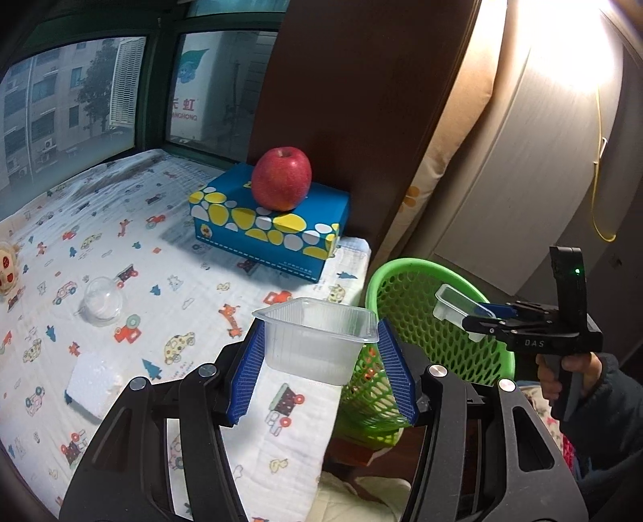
<question>open gripper how much for the apple? Reply in plain English.</question>
<answer>Edge to edge, the apple spans 79 mm.</answer>
<question>Can you tell how far the cartoon-print cloth at column 119, row 220 is from the camera? Reply in plain English.</question>
<answer>In this image, the depth of the cartoon-print cloth at column 119, row 220 is roughly 351 mm.</answer>
